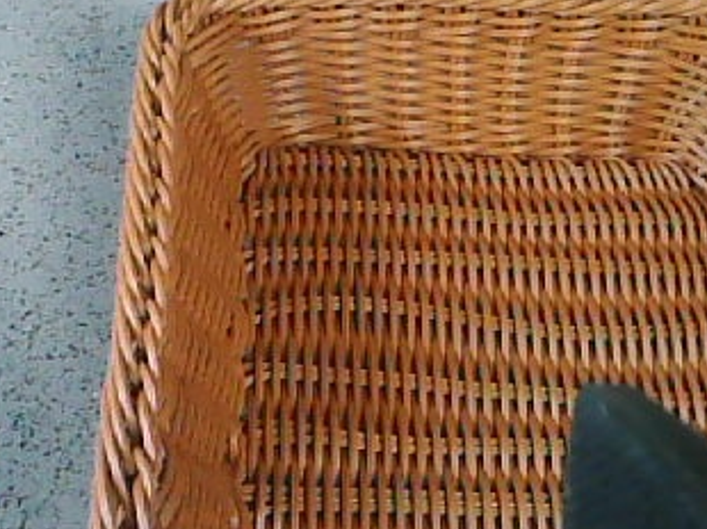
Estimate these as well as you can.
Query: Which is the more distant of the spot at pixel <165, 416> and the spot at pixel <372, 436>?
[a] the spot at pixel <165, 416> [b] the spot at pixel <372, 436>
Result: [b] the spot at pixel <372, 436>
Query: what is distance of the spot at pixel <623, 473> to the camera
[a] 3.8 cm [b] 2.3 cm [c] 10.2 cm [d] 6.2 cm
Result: [c] 10.2 cm
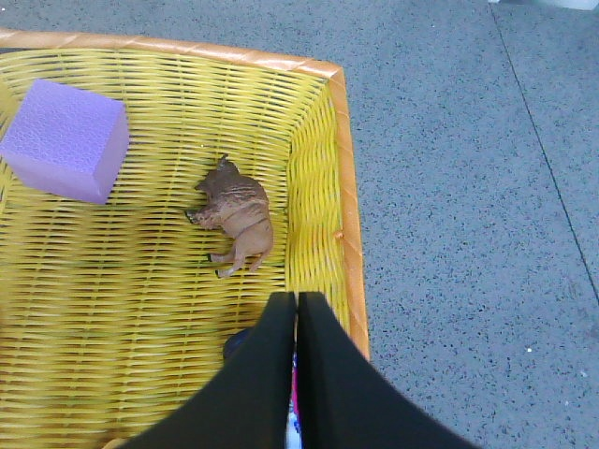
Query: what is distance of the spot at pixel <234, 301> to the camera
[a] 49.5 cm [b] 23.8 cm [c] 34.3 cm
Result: [c] 34.3 cm
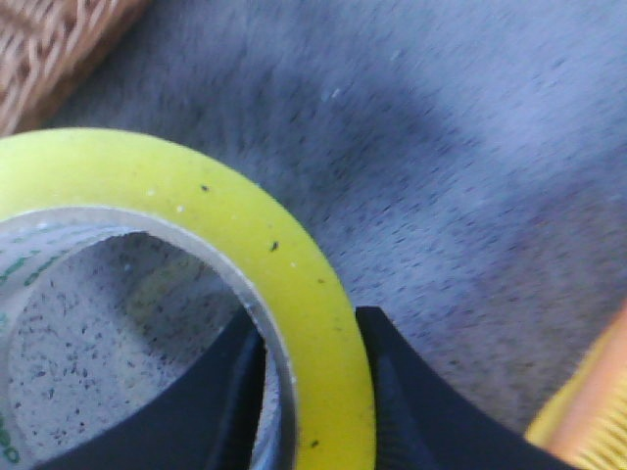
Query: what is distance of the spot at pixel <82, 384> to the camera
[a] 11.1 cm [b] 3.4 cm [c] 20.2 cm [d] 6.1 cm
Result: [c] 20.2 cm
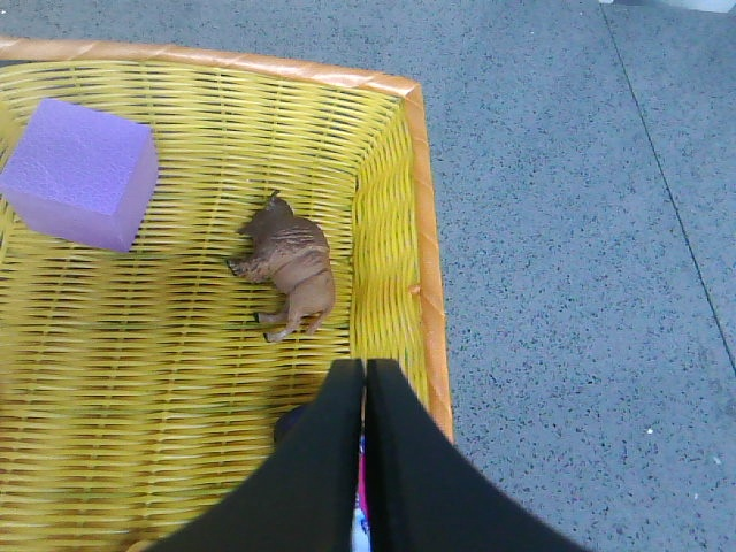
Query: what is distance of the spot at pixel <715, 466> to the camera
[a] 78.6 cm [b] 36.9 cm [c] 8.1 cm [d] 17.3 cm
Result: [b] 36.9 cm
